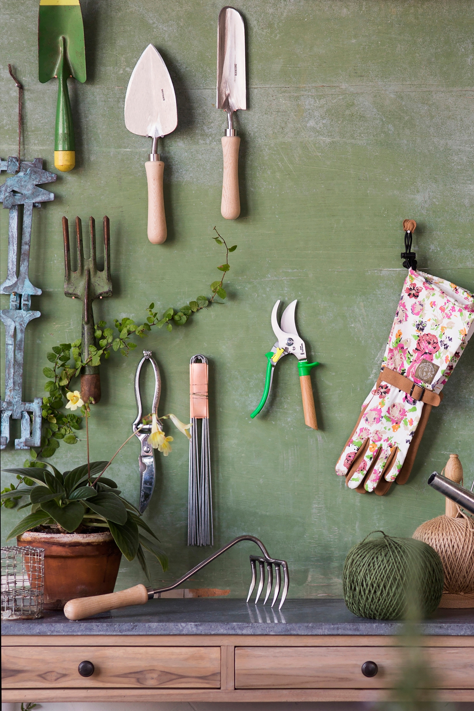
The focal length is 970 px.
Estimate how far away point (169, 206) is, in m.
1.53
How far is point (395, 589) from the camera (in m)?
1.29
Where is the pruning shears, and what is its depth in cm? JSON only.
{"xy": [287, 348], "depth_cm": 150.9}
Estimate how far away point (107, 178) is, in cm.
153.2
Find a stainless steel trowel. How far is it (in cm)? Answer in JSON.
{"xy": [151, 124], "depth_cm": 151.2}
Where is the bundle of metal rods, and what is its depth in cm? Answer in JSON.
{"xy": [199, 459], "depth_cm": 150.2}
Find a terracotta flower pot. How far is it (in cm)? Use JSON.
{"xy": [75, 564], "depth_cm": 132.8}
